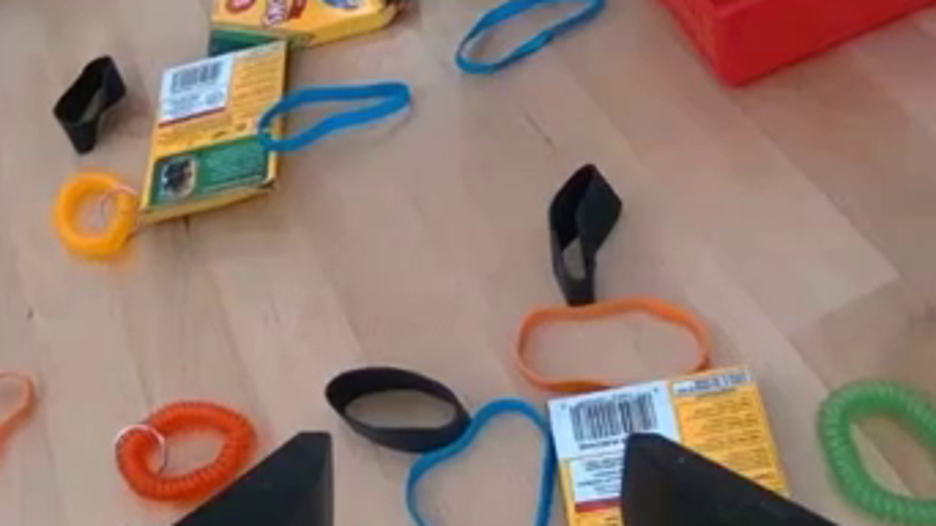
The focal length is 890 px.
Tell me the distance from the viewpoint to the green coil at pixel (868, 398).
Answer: Approximately 296 mm
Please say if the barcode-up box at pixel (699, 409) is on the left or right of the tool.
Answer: Right
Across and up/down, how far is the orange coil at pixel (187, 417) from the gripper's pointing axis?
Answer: 102 mm to the left, 110 mm down
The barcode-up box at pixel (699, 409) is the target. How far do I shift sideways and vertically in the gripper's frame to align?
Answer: 88 mm to the right, 78 mm down
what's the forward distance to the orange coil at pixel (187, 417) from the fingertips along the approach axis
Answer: Approximately 234 mm
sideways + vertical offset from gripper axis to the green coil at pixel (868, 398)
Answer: 143 mm to the right, 72 mm down
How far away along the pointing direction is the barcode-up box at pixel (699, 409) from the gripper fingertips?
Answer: Approximately 177 mm
